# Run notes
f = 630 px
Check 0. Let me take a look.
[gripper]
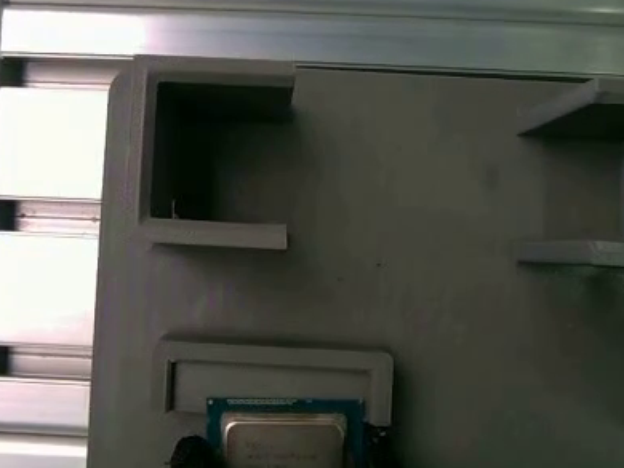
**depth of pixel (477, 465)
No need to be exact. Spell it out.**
seventeen centimetres

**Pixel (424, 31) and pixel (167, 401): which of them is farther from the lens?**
pixel (424, 31)

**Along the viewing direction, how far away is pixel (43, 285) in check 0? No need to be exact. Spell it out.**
seventeen centimetres

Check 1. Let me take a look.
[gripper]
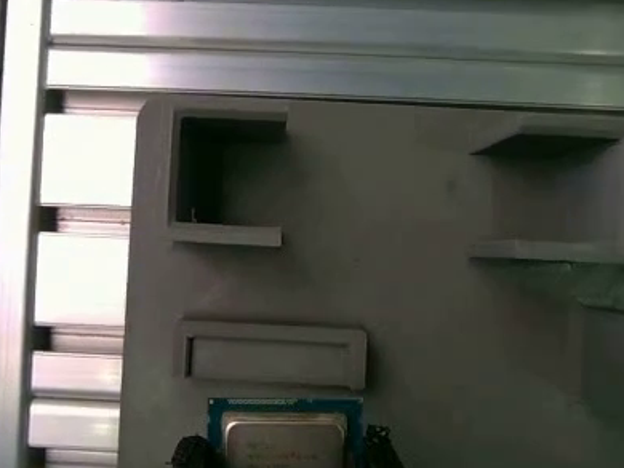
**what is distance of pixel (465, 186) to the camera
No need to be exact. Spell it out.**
twenty-one centimetres

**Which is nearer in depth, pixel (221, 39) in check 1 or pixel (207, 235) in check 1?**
pixel (207, 235) in check 1

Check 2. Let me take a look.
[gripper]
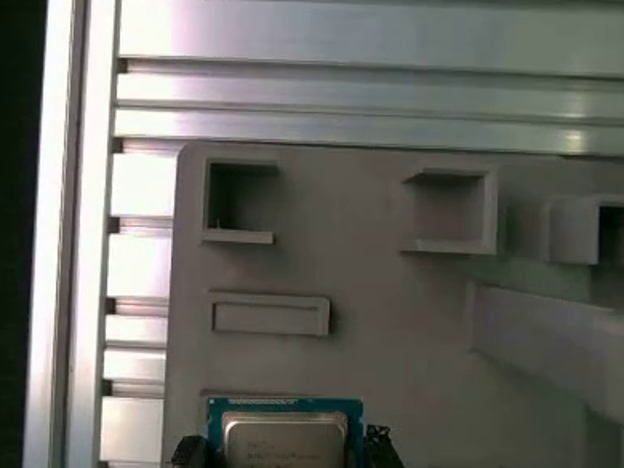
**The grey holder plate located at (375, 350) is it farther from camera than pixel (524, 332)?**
yep

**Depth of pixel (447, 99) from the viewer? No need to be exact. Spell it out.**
thirty-two centimetres

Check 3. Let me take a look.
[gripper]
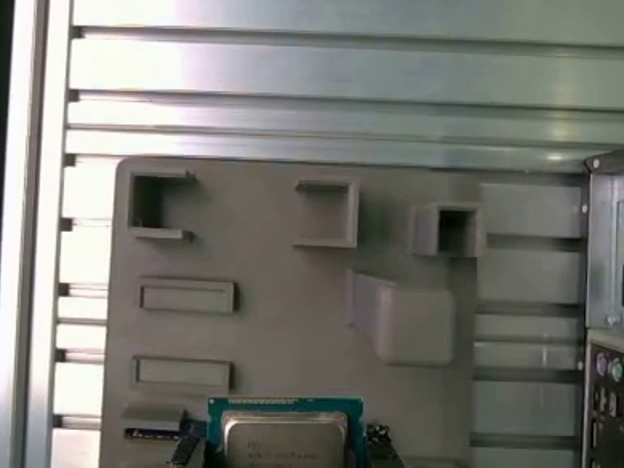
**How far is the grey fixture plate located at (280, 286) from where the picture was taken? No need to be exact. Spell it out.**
thirty-eight centimetres

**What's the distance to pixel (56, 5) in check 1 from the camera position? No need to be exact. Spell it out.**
twenty centimetres

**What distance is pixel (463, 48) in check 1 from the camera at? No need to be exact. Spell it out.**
twenty-two centimetres

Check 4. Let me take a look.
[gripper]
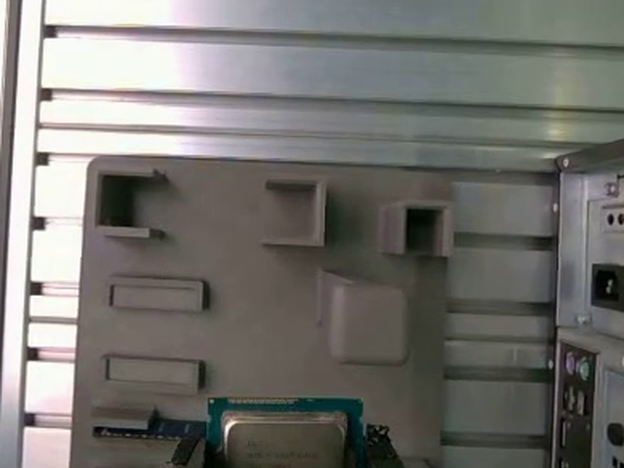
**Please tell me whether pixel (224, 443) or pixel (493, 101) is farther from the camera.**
pixel (493, 101)

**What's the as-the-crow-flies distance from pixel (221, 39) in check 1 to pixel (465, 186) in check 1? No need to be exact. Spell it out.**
nine centimetres

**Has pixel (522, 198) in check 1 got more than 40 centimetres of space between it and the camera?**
nope

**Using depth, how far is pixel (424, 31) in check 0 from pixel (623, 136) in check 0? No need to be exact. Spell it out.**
six centimetres

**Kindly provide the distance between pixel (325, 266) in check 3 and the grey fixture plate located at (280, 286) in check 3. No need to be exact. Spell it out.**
three centimetres

